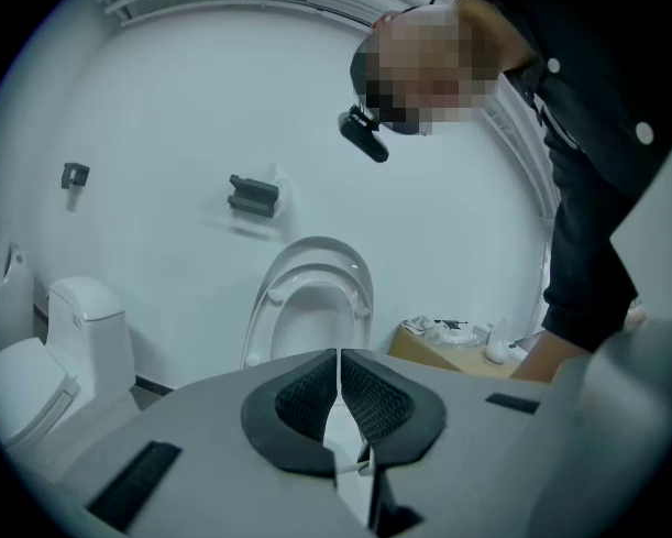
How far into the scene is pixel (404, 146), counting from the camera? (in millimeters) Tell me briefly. 729 millimeters from the camera.
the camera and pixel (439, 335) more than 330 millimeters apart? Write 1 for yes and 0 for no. 1
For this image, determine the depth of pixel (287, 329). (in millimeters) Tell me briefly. Looks like 471 millimeters.
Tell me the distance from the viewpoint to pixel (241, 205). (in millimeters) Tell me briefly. It's roughly 565 millimeters from the lens.
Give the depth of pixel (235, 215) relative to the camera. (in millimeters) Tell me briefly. 606 millimeters, roughly.
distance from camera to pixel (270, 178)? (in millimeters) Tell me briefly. It's about 599 millimeters away.
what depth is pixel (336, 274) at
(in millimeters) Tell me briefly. The depth is 503 millimeters.
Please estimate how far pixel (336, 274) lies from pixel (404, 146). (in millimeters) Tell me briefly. Roughly 797 millimeters.
